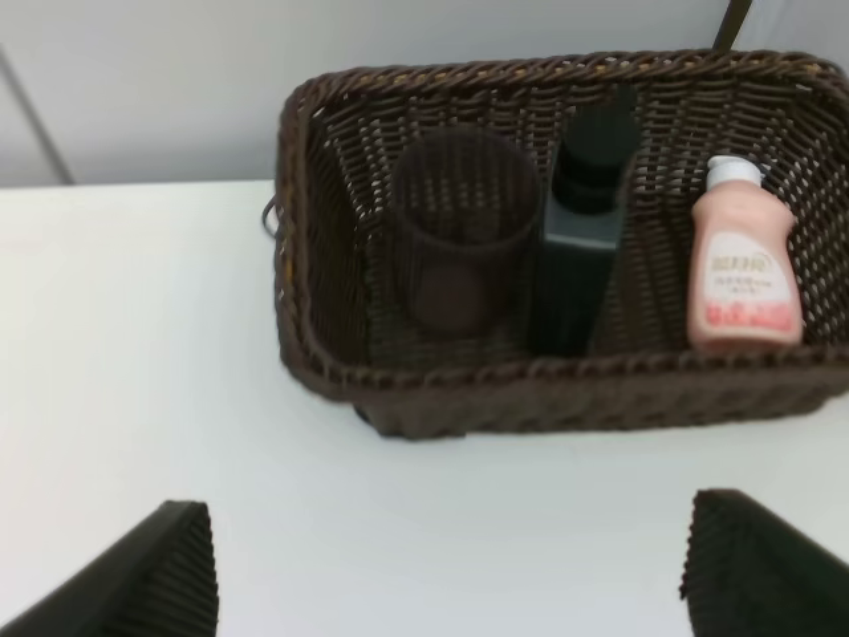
To bring the fingertips to the dark basket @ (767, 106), the gripper must move 179 mm right, 11 mm up and 344 mm forward.
The axial distance from the jaws to the white cap is 352 mm.
The pink bottle sits 314 mm from the gripper's fingertips.
From the hand's current position, the white cap is to the right.
